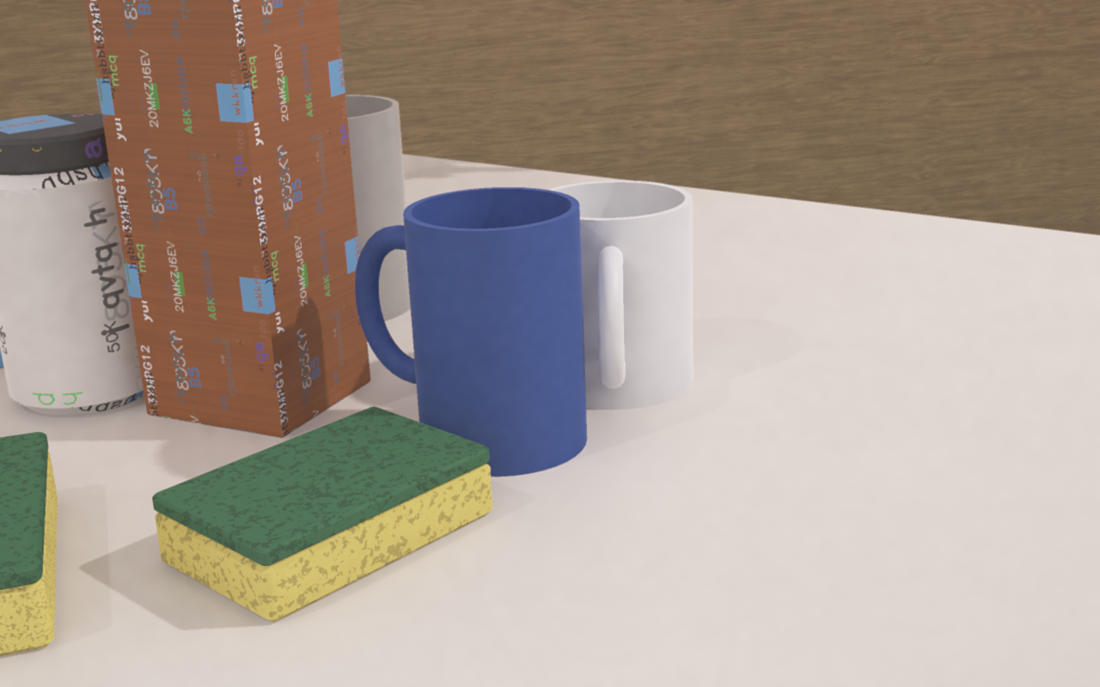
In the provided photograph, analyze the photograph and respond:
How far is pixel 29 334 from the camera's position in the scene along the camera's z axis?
0.584m

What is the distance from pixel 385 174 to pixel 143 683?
13.46 inches

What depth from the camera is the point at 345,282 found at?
1.960ft

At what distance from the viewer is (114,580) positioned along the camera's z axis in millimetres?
461

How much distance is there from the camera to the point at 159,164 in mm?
549

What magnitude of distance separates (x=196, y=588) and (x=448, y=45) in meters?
2.762

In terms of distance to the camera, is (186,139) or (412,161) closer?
(186,139)

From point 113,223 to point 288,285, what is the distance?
0.285 ft

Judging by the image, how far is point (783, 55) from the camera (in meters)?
3.318

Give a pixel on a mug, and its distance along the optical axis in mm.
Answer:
(490, 320), 505 mm

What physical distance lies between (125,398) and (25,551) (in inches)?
7.47

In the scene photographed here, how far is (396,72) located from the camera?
3098 mm

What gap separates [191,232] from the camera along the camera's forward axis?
1.816ft

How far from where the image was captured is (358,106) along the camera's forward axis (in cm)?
73.0

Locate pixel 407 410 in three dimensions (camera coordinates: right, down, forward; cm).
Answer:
(-6.2, 2.9, 59.3)

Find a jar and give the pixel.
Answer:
(63, 270)

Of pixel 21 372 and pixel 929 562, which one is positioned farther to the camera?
pixel 21 372

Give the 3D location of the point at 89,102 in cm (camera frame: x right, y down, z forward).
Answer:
(-99.2, -52.0, 295.3)
